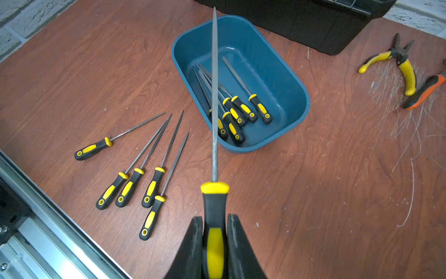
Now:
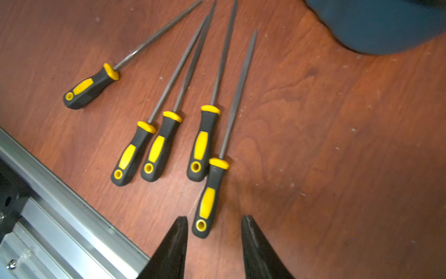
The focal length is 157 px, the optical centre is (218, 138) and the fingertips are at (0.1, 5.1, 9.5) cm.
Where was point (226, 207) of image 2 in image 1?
[161, 223]
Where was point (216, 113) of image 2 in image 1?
[162, 172]
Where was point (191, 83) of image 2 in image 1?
[153, 153]
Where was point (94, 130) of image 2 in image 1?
[89, 174]
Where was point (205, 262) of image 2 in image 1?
[144, 256]
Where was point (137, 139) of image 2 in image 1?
[116, 182]
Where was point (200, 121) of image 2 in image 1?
[153, 175]
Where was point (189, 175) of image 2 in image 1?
[143, 204]
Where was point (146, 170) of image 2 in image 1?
[119, 200]
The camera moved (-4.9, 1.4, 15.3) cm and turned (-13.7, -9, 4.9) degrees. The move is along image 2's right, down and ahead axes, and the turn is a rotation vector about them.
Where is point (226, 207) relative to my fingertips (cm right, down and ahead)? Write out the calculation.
Same point in image 1: (161, 223)
Lens distortion: small
With the camera's turn undone = (161, 223) rotated by (13.7, 9, -4.9) degrees = (196, 180)
Disparity in x = 196 - 226 = -30 px
Pixels from centre = 196 - 218 = -22 px
Depth = (focal length * move right - pixels from centre * move ahead) / disparity = (157 * (-4.9) - (-22) * 15.3) / (-30) = (-769.3 - (-336.6)) / (-30) = -432.7 / (-30) = 14.4 cm
Right of the camera ~ 0.8 cm
Down from the camera ~ 5.9 cm
Offset = (right, down, depth) - fingertips = (0.8, 5.9, 14.4) - (0.1, 5.1, 9.5) = (0.7, 0.8, 4.9) cm
Between the fingers? no
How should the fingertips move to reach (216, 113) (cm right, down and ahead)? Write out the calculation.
Same point in image 1: (162, 172)
Lens distortion: small
With the camera's turn undone = (162, 172) rotated by (13.7, 9, -4.9) degrees = (191, 137)
Disparity in x = 191 - 216 = -25 px
Pixels from centre = 191 - 218 = -27 px
Depth = (focal length * move right - pixels from centre * move ahead) / disparity = (157 * (-4.9) - (-27) * 15.3) / (-25) = (-769.3 - (-413.1)) / (-25) = -356.2 / (-25) = 14.2 cm
Right of the camera ~ -0.2 cm
Down from the camera ~ -2.1 cm
Offset = (right, down, depth) - fingertips = (-0.2, -2.1, 14.2) - (0.1, 5.1, 9.5) = (-0.3, -7.2, 4.7) cm
Between the fingers? no
